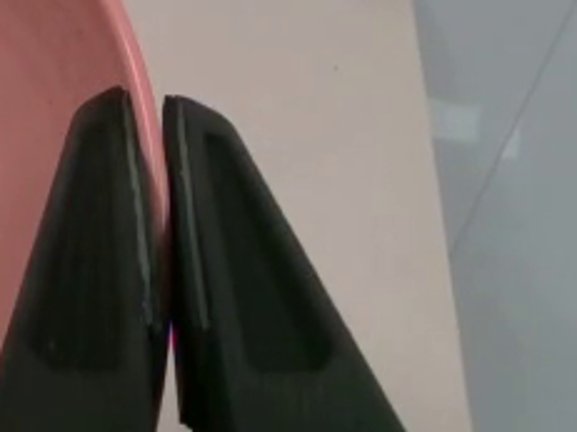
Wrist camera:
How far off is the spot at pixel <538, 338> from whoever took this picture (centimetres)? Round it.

117 centimetres.

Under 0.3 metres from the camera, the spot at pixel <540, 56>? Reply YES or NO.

NO.

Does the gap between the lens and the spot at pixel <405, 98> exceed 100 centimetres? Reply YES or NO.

NO.

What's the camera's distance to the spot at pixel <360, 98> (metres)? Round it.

0.59 metres.

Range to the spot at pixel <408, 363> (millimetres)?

438 millimetres.

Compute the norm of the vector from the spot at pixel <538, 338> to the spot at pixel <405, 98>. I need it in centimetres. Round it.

65 centimetres.

